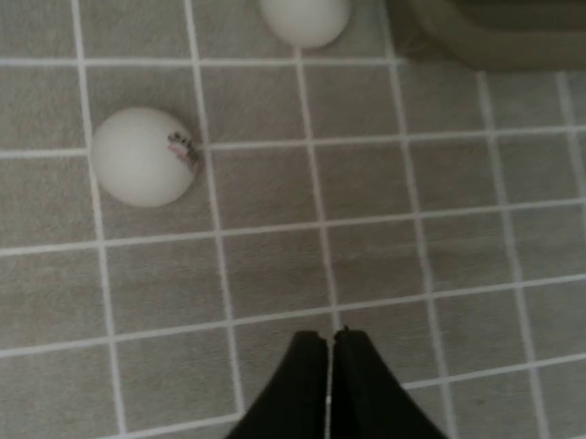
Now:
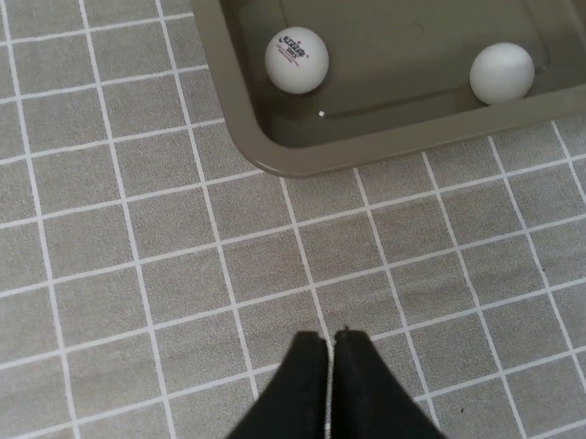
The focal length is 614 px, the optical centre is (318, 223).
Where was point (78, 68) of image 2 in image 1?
out of view
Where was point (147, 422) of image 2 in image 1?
[82, 368]
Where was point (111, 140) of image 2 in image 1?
out of view
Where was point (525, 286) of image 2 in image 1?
[574, 266]
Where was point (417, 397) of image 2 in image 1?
[430, 382]
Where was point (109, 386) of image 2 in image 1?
[34, 313]
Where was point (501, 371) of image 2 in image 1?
[532, 362]
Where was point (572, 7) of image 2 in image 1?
out of view
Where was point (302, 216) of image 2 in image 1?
[323, 131]
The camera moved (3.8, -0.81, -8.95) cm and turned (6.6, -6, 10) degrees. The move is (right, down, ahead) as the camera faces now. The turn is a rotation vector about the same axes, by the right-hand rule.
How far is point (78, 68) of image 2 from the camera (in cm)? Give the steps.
In image 1: out of view, so can't triangulate
Depth by eye ≈ 39.2 cm
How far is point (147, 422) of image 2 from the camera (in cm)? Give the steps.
In image 1: (82, 368)
Lens distortion: small
Without the rotation = (82, 368) rotated by (-6.6, 6, -10) degrees = (180, 473)
Disparity in y = 473 - 422 = 51 px
Pixels from centre = 473 - 223 = 250 px
Depth = (focal length * move down - pixels from centre * move ahead) / disparity = (614 * (-0.81) - 250 * (-8.95)) / 51 = (-497.34 - (-2237.5)) / 51 = 1740.16 / 51 = 34.1 cm
